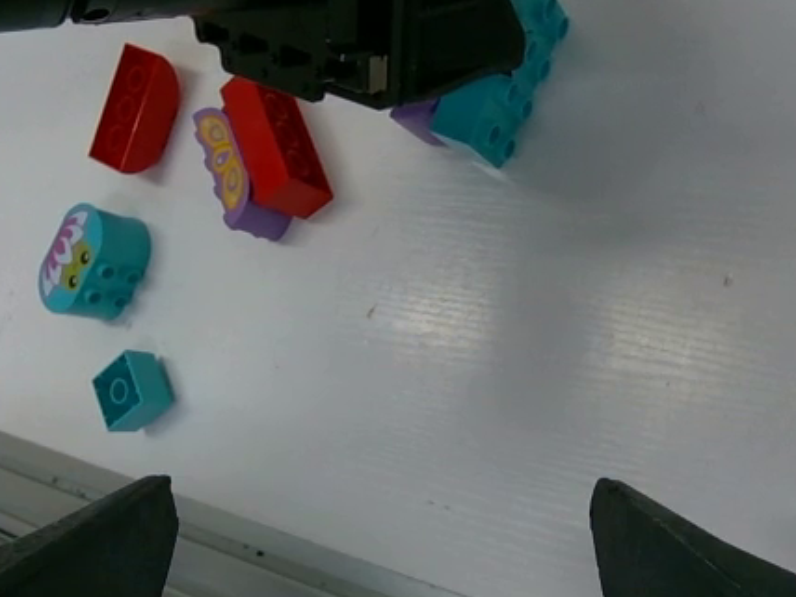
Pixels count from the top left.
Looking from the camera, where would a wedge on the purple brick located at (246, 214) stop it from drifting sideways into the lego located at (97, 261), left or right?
left

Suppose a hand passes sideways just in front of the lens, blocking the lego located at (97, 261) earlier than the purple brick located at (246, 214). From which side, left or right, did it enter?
left

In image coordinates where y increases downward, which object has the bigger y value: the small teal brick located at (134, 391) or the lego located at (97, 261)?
the small teal brick

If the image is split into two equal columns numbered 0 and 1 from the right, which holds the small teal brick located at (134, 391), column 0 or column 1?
column 1

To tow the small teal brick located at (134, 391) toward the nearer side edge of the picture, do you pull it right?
no

